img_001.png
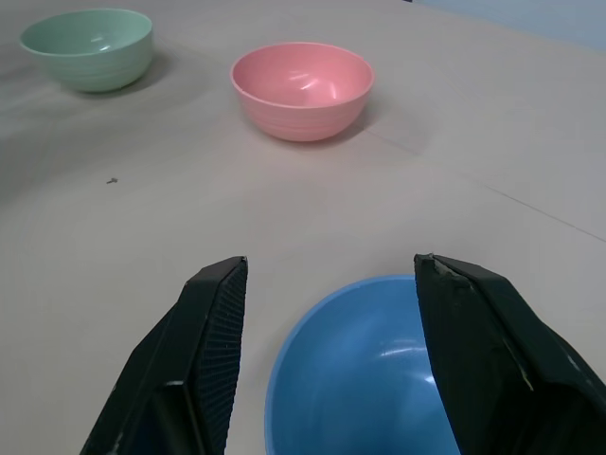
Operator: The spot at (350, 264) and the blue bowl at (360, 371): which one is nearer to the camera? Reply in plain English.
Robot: The blue bowl at (360, 371) is closer to the camera.
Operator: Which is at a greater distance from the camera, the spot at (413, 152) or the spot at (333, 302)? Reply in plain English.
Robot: The spot at (413, 152) is farther.
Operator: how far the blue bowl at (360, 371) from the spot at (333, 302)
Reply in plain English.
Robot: Just about 42 millimeters.
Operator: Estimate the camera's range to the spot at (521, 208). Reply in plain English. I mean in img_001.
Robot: The camera is 314 millimeters from the spot at (521, 208).
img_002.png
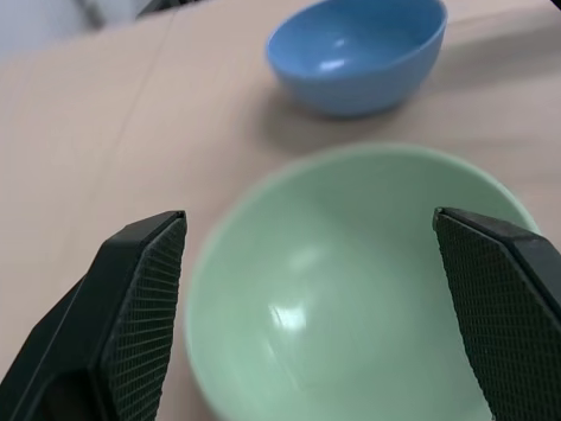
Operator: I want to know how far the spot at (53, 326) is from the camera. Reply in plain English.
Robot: Approximately 63 millimeters.
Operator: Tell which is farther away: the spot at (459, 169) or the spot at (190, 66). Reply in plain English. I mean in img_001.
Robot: The spot at (190, 66).
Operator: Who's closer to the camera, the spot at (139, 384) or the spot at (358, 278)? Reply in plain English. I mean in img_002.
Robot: The spot at (139, 384) is closer to the camera.
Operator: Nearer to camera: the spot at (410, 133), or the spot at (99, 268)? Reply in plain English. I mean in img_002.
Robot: The spot at (99, 268).
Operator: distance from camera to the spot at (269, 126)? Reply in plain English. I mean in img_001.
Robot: The depth is 332 millimeters.
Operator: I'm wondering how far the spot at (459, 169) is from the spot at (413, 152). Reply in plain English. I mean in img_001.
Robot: approx 46 millimeters
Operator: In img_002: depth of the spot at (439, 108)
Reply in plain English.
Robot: About 339 millimeters.
